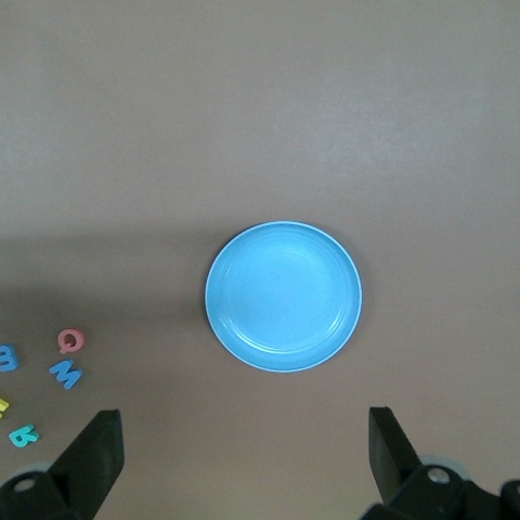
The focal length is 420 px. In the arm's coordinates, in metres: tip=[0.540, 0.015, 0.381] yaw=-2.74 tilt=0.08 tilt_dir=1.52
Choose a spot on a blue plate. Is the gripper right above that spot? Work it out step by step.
Blue plate: pixel (283, 293)
Going straight down, the gripper lands at: (273, 253)
Offset right in the image ~ 0.013 m
Offset up in the image ~ -0.052 m
Image right, in the arm's axes = (cos(yaw), sin(yaw)) = (cos(-2.74), sin(-2.74)) = (-0.920, -0.391)
Image up, in the arm's axes = (-sin(yaw), cos(yaw)) = (0.391, -0.920)
Move = offset right * image right + offset up * image up = 0.013 * (-0.920, -0.391) + (-0.052) * (0.391, -0.920) = (-0.032, 0.043) m
Goal = tip + move = (0.540, 0.015) + (-0.032, 0.043) = (0.508, 0.058) m
Length of the move = sqrt((-0.032)**2 + 0.043**2) = 0.054 m
Lined up (within 0.02 m)? 0.054 >= 0.02, so no
